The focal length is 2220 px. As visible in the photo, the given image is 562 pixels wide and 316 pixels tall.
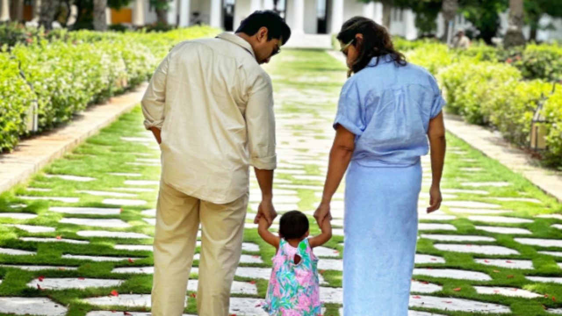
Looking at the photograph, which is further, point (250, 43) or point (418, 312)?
point (418, 312)

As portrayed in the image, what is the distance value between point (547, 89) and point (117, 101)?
382 inches

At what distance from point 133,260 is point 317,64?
190 ft

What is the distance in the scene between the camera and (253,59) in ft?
29.4

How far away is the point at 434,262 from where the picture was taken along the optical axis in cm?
1373

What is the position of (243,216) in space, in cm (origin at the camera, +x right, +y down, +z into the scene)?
(-16, 25, 930)

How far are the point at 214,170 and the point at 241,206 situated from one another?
35cm

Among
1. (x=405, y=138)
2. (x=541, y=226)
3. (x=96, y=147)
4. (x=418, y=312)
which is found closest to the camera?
(x=405, y=138)

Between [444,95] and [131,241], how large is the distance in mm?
24911

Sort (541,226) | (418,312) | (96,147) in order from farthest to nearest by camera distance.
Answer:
(96,147), (541,226), (418,312)

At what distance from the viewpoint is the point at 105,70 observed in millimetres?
30875

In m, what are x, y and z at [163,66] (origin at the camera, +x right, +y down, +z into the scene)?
(-0.48, -0.37, 9.06)

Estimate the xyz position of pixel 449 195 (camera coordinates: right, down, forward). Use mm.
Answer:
(1499, 334, 19766)

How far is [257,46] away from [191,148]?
0.52 meters

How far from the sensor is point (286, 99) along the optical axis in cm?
4078

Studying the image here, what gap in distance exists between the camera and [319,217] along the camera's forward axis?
29.1 ft

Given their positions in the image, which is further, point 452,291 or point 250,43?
point 452,291

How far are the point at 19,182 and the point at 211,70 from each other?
9.10 meters

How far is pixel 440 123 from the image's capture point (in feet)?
29.7

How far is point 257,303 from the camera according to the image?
11.1 m

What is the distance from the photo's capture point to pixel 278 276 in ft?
29.4

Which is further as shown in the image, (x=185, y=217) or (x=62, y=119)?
(x=62, y=119)

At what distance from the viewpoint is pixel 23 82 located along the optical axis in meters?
20.8
